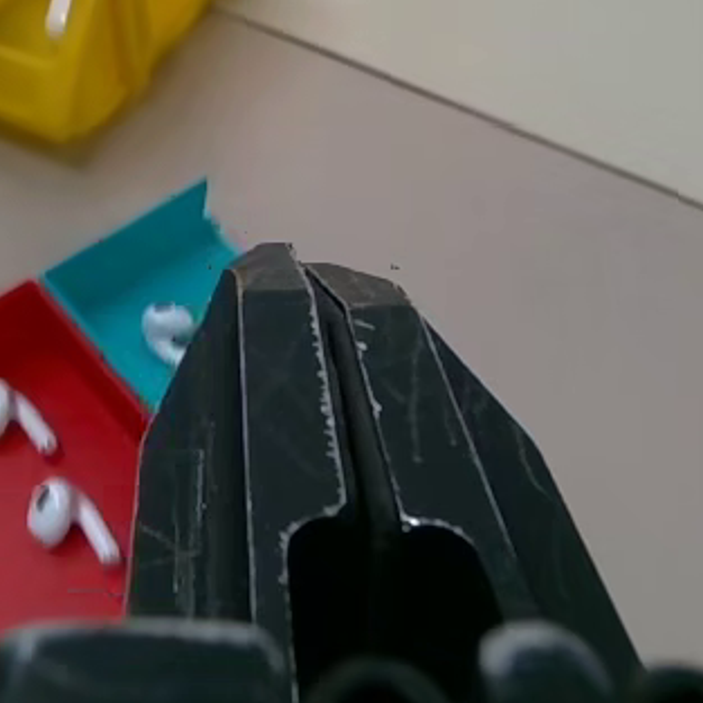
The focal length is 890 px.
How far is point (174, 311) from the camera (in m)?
0.305
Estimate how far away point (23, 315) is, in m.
0.301
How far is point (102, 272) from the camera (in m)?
0.313
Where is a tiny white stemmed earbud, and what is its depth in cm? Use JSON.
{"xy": [169, 324], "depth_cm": 30.1}
